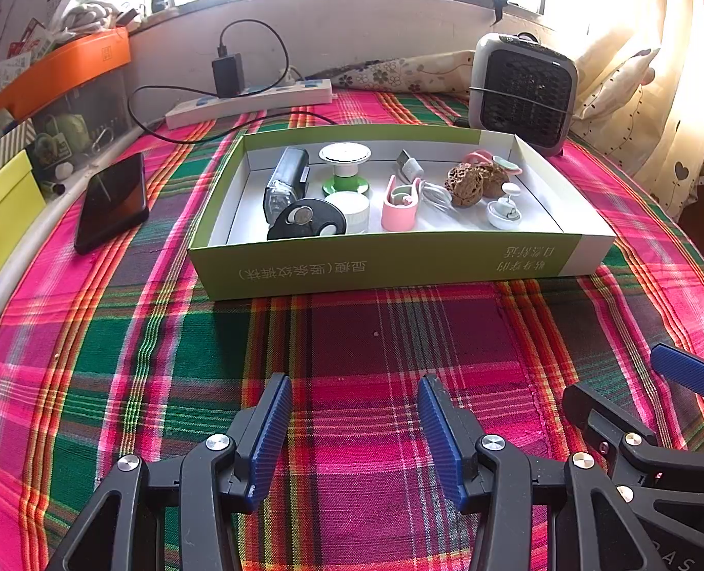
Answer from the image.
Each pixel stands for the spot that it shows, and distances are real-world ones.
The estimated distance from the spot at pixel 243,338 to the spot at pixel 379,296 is 7.0 centimeters.
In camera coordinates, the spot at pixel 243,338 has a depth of 14.2 centimeters.
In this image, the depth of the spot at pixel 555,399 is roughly 11.7 centimeters.
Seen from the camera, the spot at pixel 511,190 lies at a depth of 17.5 centimeters.
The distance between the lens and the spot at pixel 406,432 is 11.2 centimeters.
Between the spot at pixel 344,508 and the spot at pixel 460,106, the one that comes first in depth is the spot at pixel 344,508.
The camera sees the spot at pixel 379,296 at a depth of 15.8 centimeters.
